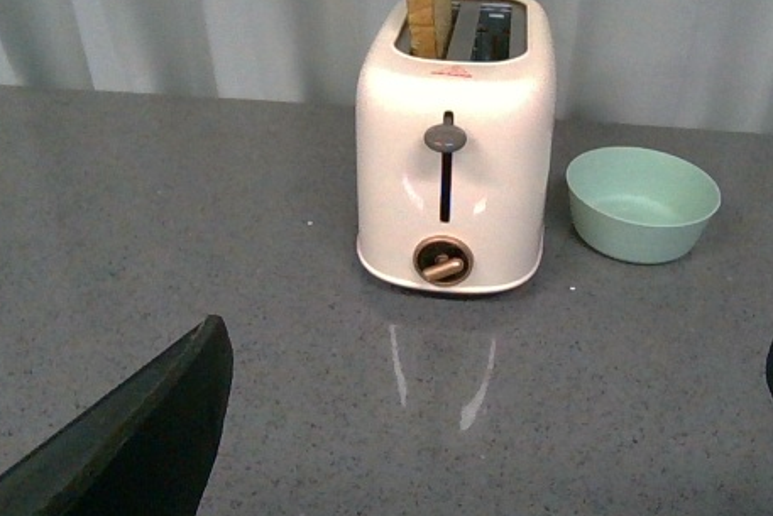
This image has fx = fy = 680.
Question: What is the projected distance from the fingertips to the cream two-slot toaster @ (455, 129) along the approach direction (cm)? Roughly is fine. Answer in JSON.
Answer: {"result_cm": 28}

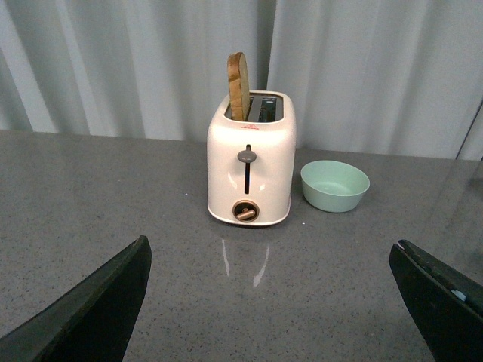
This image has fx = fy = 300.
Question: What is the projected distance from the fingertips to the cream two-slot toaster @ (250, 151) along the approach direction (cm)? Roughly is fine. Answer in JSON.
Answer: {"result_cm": 28}

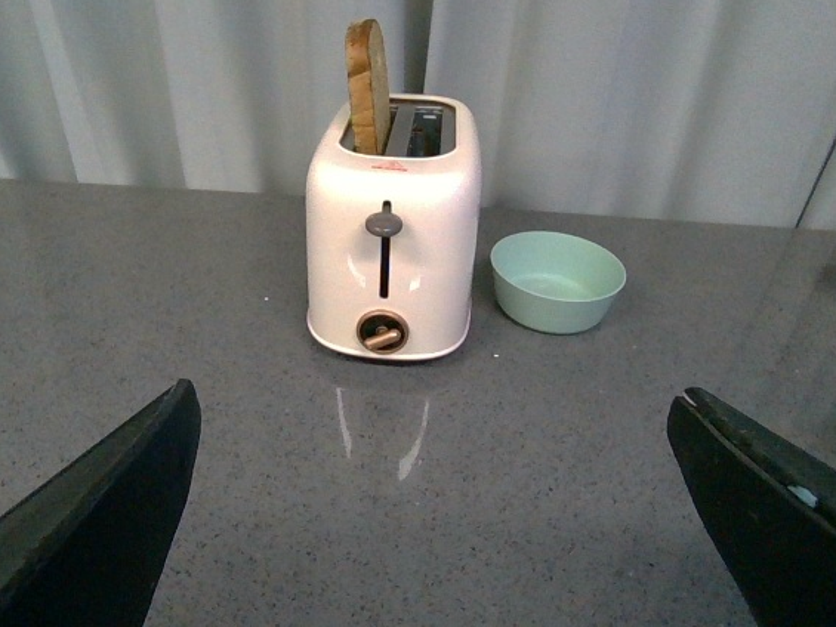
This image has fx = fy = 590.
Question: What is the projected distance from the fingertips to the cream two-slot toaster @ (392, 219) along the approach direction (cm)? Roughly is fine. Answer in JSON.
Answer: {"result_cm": 27}

